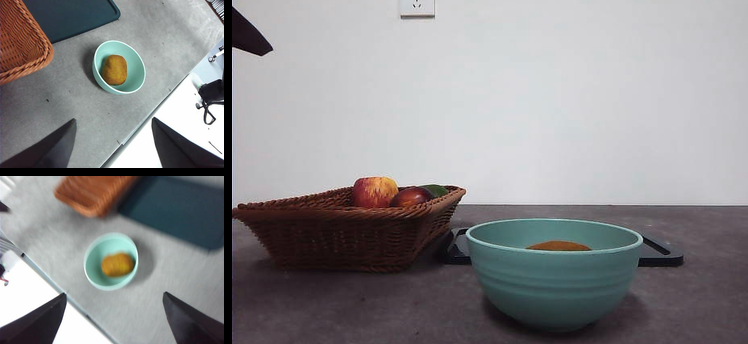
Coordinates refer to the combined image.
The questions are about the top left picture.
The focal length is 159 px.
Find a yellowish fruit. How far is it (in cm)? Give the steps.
Position in the image: (114, 69)
Edge pixels: (114, 54), (114, 85)
Span in pixels = 85 - 54 = 31 px
Physical span ≈ 6.9 cm
Depth = focal length · physical span / span in pixels = 159 · 6.9 / 31 = 35.4 cm
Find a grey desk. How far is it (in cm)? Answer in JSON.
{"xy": [70, 101], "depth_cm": 30.5}
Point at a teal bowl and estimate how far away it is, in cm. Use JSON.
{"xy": [134, 85], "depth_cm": 34.7}
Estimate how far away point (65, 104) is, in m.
0.298
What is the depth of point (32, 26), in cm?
25.9
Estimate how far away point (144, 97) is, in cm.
39.5
